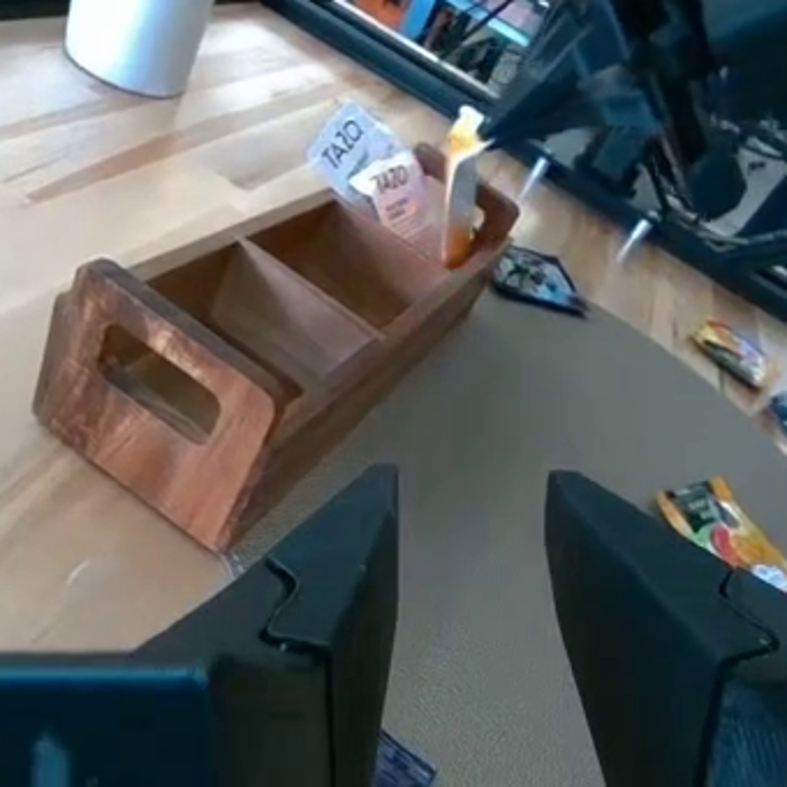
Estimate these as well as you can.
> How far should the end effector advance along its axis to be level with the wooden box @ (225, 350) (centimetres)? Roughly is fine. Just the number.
10
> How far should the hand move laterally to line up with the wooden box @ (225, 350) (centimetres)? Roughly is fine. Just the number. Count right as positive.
-6
